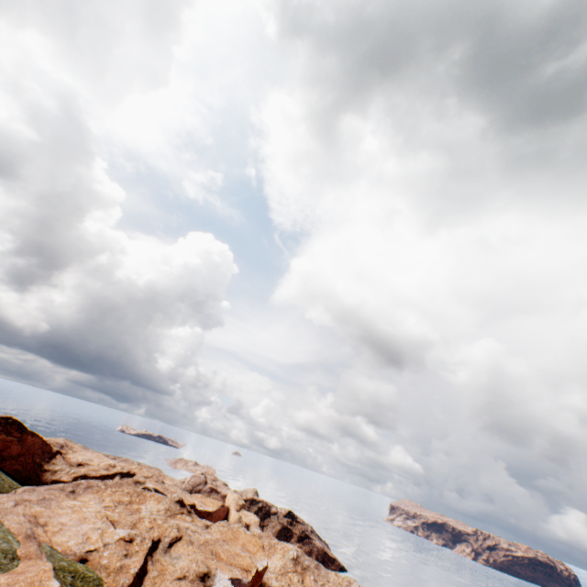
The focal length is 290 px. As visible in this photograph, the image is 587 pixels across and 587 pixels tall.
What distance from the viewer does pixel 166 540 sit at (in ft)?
132

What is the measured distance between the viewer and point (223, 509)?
251ft

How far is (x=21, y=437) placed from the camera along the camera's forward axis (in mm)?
54062

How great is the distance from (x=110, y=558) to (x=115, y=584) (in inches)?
165

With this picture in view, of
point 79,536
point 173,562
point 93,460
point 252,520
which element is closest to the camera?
point 79,536

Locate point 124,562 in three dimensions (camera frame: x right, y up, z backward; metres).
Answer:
(-19.33, -30.75, -33.53)

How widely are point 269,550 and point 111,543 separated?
40960 mm

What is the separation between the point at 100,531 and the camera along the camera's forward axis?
124ft

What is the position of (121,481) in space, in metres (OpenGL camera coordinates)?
(-34.33, -37.63, -58.59)

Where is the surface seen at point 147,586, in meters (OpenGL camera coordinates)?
(-16.46, -32.98, -33.03)

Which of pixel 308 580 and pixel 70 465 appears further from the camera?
pixel 70 465

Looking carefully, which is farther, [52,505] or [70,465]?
[70,465]

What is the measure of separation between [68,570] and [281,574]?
44.8m

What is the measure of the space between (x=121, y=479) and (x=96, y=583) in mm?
47239

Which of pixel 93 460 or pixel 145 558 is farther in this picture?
pixel 93 460

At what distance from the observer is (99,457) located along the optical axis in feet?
259

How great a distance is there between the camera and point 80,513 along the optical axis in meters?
40.3

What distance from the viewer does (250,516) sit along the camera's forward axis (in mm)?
79625

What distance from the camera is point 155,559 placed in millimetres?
36812

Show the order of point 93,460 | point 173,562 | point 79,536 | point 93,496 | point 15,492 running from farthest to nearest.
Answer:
point 93,460 → point 93,496 → point 15,492 → point 173,562 → point 79,536

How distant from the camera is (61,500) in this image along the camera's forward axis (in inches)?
1657

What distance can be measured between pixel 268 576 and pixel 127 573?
37.0 m

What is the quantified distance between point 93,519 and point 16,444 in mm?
26685
